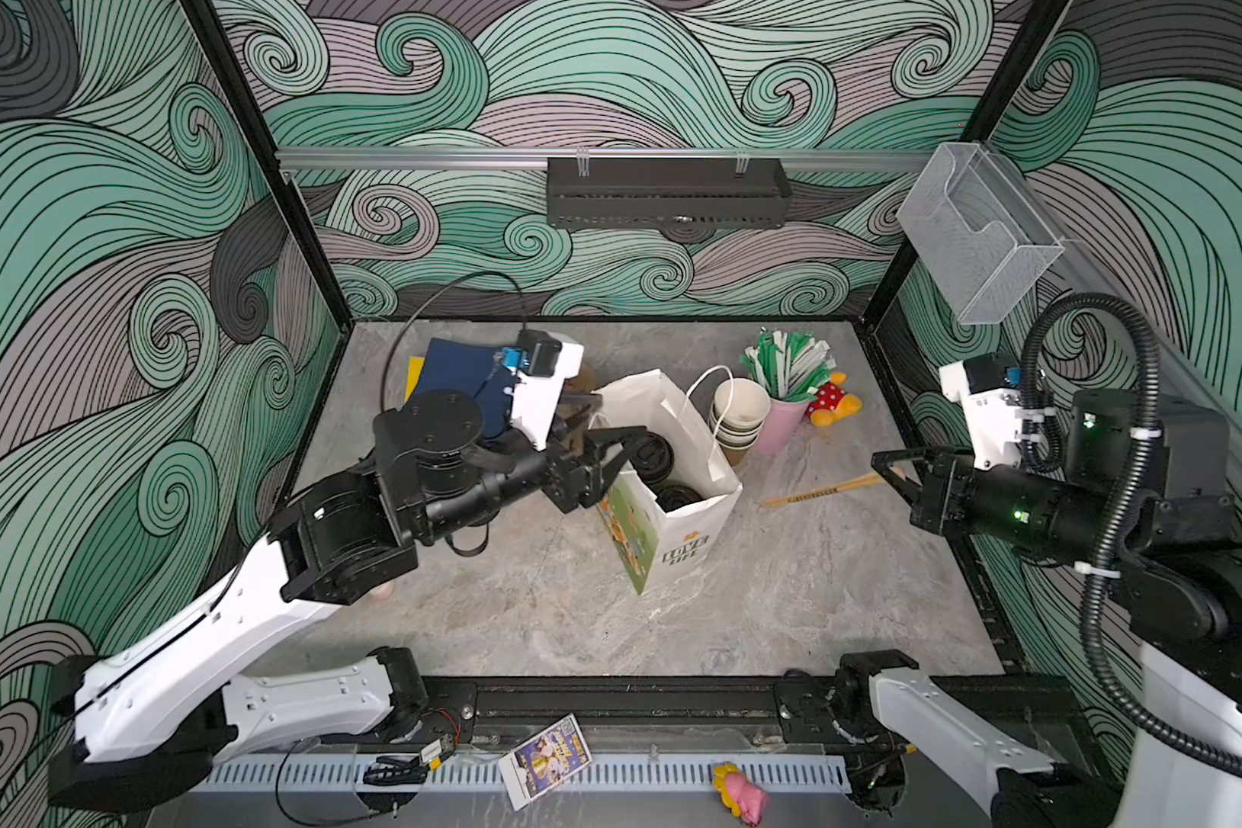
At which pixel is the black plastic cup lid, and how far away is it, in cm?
(684, 495), 82.5 cm
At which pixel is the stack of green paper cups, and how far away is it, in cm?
(739, 424), 87.2 cm
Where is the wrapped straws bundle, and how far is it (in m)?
(791, 367), 0.946 m
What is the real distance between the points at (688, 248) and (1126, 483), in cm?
88.9
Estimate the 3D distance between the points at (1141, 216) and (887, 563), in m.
0.575
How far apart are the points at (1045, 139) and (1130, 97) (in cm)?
12.4
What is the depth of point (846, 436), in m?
1.049
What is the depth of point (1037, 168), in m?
0.830
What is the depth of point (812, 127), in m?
0.946
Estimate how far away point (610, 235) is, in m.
1.106
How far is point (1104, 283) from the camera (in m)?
0.703
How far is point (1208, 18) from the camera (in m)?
0.593
